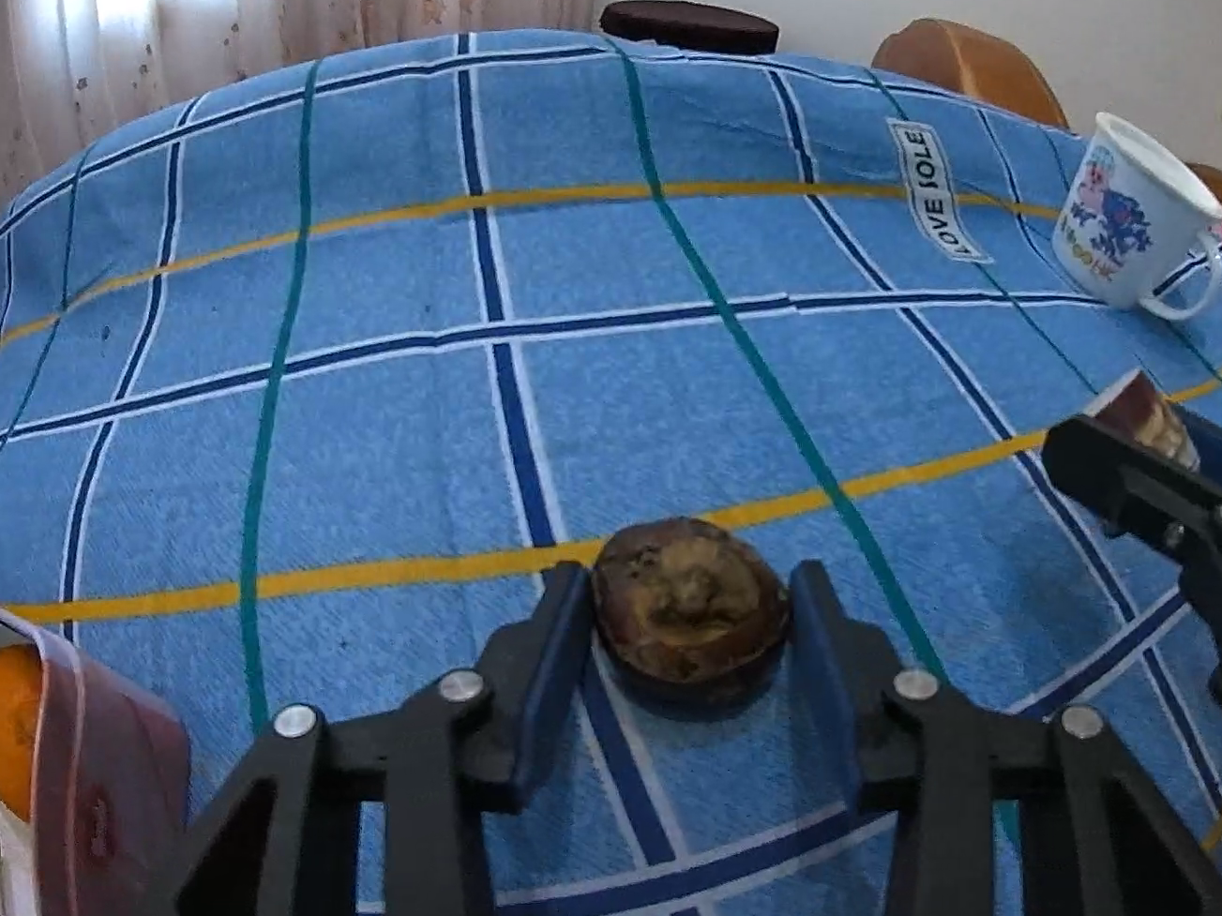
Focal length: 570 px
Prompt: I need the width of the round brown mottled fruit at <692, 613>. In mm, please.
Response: 37

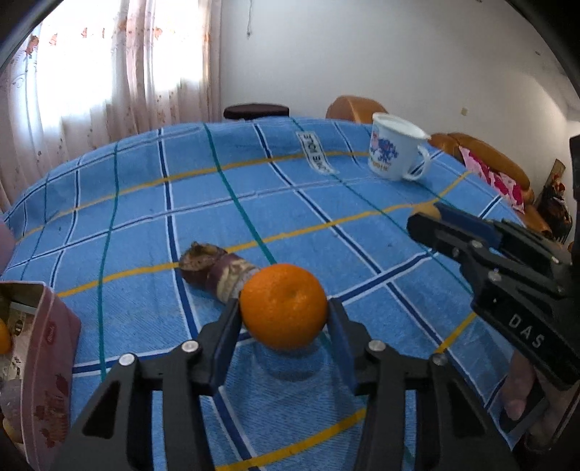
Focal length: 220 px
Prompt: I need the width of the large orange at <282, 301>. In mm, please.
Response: 43

